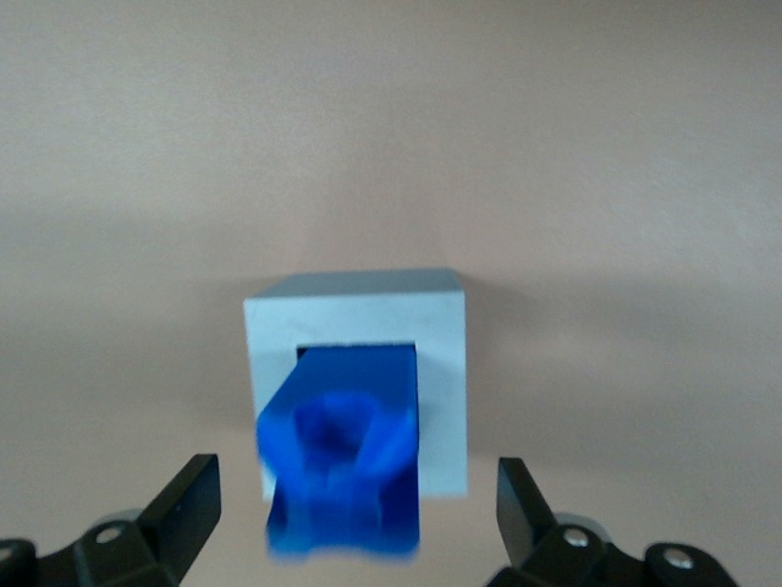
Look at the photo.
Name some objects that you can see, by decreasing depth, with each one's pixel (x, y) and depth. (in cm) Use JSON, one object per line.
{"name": "light blue square box", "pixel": [425, 308], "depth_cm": 20.3}
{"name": "blue plastic block", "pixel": [339, 438], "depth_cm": 14.9}

